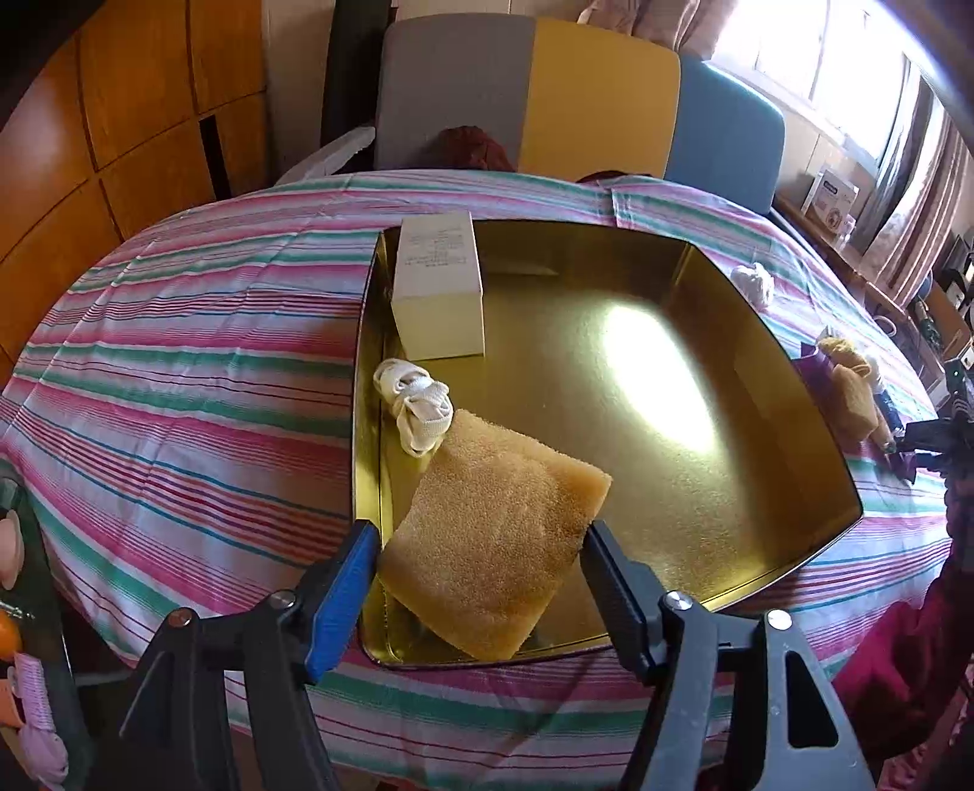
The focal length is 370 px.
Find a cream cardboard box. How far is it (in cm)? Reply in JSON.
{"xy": [437, 289], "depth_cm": 19.1}
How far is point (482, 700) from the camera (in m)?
0.131
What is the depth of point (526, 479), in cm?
11.5
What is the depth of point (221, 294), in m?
0.278
